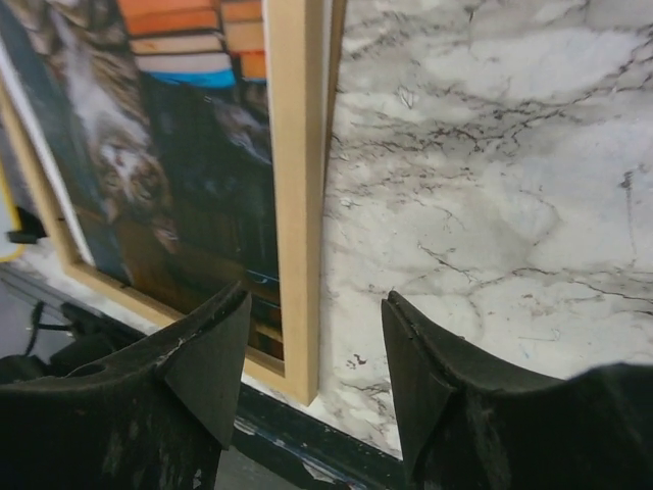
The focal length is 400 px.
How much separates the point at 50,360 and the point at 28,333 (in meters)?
0.310

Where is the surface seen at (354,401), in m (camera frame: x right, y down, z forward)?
(0.020, 0.122, 0.316)

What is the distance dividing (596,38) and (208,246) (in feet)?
0.878

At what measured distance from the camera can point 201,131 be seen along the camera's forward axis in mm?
262

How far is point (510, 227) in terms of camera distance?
0.192 m

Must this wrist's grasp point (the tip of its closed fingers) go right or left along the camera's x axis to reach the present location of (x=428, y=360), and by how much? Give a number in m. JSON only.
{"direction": "right", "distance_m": 0.027}

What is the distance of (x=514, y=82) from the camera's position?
16.4cm

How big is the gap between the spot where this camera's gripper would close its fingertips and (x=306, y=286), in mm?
110

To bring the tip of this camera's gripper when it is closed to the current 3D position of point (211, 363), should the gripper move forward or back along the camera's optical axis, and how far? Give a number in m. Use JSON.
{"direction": "back", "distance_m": 0.040}

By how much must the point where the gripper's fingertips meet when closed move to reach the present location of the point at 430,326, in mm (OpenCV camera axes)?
(33, 1, -42)

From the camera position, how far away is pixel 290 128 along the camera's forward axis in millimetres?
215

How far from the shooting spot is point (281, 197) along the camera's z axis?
239 mm

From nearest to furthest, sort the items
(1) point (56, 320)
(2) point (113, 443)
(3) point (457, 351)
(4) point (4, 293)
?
(2) point (113, 443), (3) point (457, 351), (1) point (56, 320), (4) point (4, 293)

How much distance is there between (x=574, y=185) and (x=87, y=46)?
32.2cm

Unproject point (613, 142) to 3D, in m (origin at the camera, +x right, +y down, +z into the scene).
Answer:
(0.112, -0.042, 0.156)

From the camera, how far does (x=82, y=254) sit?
443mm

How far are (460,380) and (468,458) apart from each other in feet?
0.040

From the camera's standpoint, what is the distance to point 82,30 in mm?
277

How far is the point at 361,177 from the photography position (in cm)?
22.1

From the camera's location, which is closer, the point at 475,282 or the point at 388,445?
the point at 475,282

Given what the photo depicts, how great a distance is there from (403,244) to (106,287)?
1.105 feet

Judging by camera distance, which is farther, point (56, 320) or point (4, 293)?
point (4, 293)

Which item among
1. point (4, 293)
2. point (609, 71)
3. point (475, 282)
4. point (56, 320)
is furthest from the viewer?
point (4, 293)

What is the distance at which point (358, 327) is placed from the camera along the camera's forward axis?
0.904 feet

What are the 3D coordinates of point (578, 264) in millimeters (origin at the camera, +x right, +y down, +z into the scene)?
(115, 8, 184)

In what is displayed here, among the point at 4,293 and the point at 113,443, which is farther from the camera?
the point at 4,293

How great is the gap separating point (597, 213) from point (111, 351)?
0.519 meters
